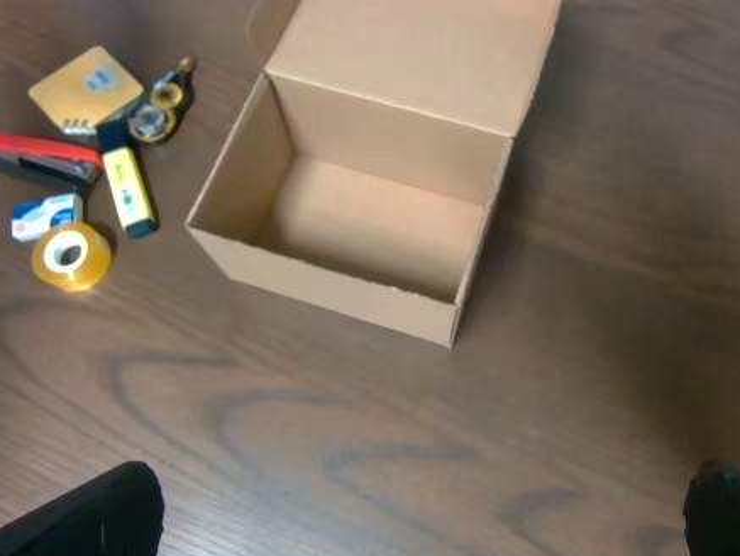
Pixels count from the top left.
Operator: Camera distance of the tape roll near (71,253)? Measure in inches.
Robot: Approx. 18 inches.
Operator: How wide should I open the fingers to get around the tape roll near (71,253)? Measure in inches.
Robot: Approx. 2 inches.
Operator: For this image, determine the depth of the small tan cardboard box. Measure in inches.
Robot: Approx. 19 inches.
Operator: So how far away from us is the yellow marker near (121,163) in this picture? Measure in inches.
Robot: Approx. 19 inches.
